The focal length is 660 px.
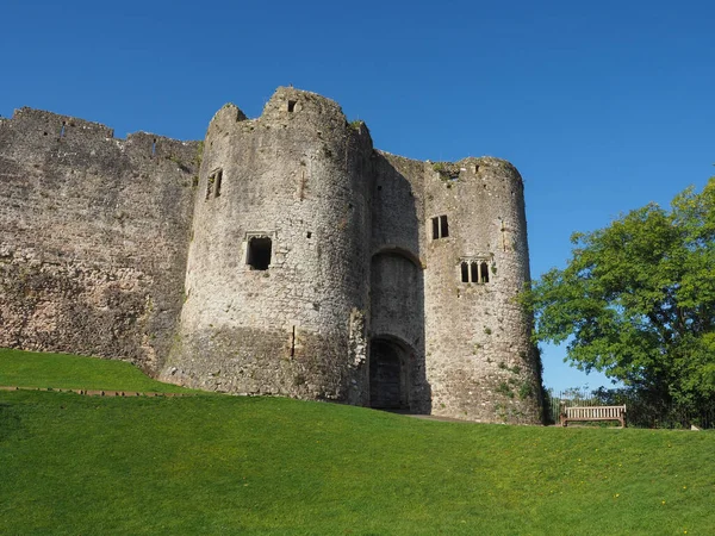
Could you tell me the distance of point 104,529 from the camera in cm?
1122

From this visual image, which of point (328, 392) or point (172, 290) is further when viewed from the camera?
point (172, 290)

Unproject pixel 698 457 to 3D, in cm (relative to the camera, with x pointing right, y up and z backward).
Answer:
(750, -418, -1456)

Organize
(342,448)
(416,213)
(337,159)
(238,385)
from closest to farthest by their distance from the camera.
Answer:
(342,448)
(238,385)
(337,159)
(416,213)

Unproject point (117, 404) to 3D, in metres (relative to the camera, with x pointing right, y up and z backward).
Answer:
(-6.57, -3.73, -18.14)

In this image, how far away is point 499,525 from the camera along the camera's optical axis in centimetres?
1223

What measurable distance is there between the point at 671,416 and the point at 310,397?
13.8m

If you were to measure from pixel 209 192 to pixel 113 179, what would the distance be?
15.1 ft

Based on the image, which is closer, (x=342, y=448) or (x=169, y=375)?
(x=342, y=448)

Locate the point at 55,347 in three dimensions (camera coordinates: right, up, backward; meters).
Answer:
(-11.74, -3.08, -25.77)

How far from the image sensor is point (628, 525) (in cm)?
1149

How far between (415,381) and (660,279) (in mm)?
11263

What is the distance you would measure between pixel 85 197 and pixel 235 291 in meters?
8.79

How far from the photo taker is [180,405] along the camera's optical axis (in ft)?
62.3

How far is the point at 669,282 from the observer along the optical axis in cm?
2448

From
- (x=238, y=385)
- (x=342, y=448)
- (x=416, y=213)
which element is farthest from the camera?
(x=416, y=213)

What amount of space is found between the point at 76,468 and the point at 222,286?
1208cm

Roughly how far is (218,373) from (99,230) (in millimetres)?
9314

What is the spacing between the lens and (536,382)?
29.8 m

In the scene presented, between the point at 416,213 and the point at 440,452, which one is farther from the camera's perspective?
the point at 416,213

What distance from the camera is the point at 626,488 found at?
13.4m

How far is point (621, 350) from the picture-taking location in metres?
24.4

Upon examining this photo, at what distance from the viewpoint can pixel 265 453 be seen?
15844 millimetres
